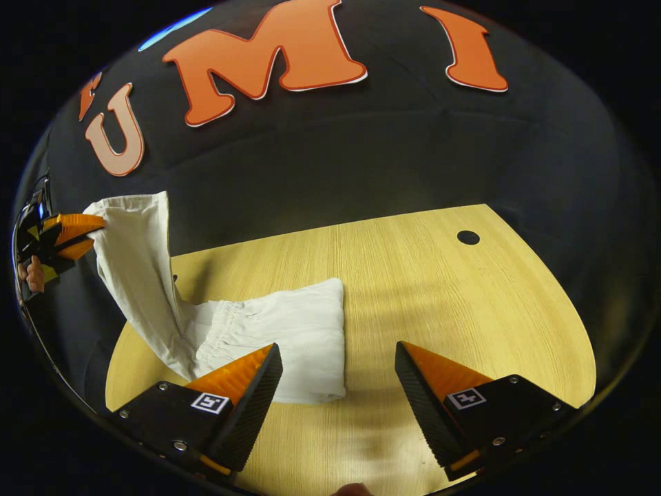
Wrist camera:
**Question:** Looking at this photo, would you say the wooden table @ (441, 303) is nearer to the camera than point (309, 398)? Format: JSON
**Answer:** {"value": false}

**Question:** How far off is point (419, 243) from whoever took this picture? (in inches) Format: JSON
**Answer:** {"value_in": 18}

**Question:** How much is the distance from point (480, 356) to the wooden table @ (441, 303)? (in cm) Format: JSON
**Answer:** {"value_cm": 13}

